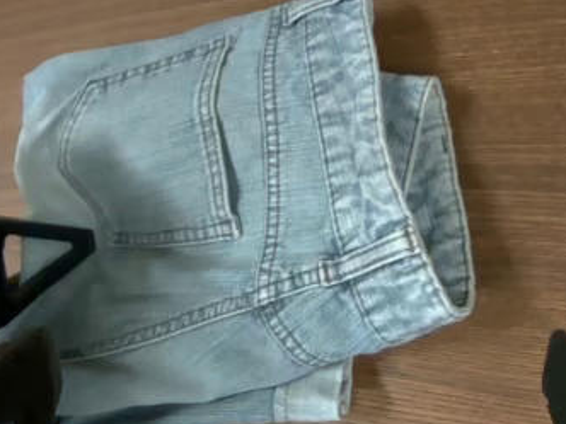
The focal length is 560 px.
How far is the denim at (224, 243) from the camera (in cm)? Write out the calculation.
True size ≈ 23.8 cm
Opposite edges: (188, 32), (255, 423)
Apparent size = √((255 - 188)² + (423 - 32)²) = 397 px
Depth = focal length × true size / apparent size = 560 × 23.8 / 397 = 33.6 cm
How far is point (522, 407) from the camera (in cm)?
25.5
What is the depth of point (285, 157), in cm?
30.2
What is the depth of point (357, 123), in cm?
28.1
